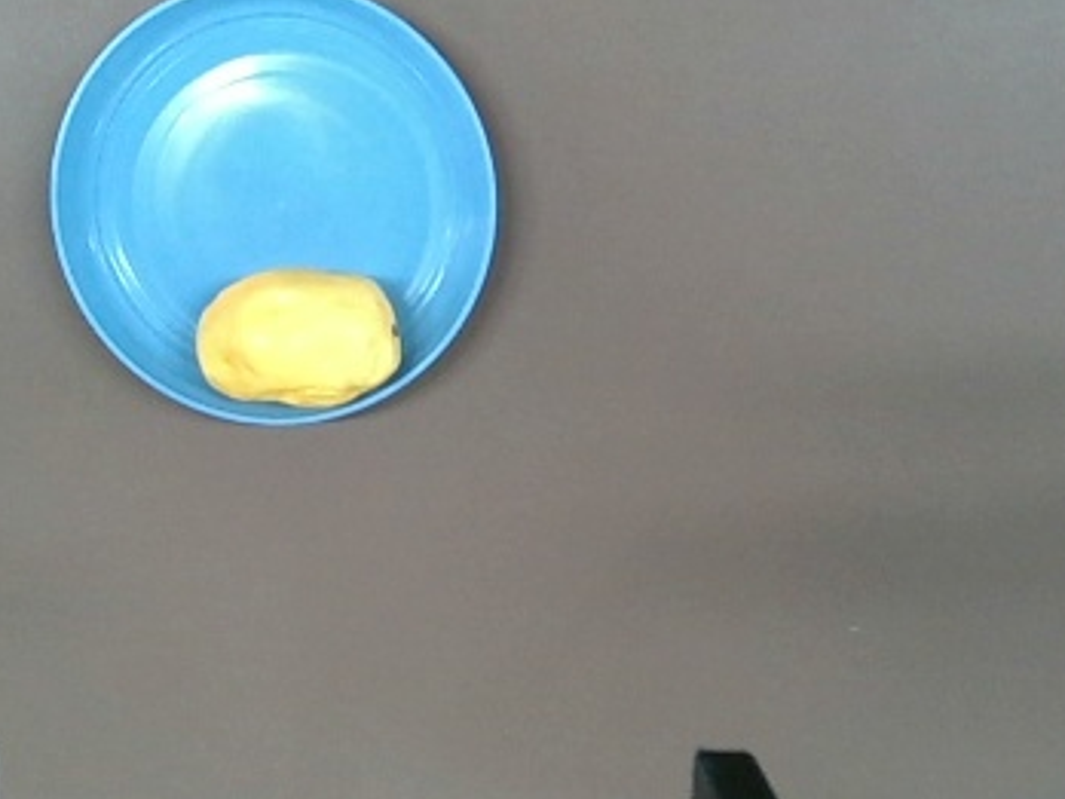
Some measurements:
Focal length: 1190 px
How long is the potato please? (Unit: millimetres)
89

Teleop here, how wide is the potato so I can set the jaws? (Unit: millimetres)
59

Estimate the true distance between the potato at (307, 338) and the plate at (264, 123). (Unit: millimetres)
106

